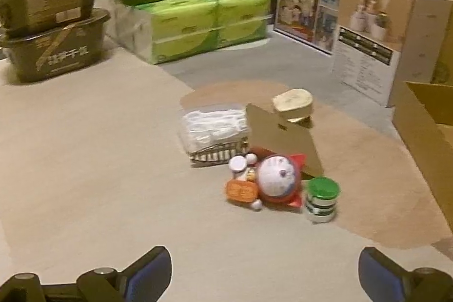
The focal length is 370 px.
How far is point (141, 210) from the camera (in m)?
0.326
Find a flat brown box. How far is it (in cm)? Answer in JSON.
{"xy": [285, 142], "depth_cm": 39.0}
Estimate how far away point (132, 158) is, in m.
0.382
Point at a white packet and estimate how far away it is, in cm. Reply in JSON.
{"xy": [214, 132], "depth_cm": 39.8}
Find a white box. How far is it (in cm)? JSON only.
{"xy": [393, 35], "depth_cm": 47.4}
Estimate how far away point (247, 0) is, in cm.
63.2
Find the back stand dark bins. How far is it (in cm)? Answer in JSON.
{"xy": [51, 21], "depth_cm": 47.8}
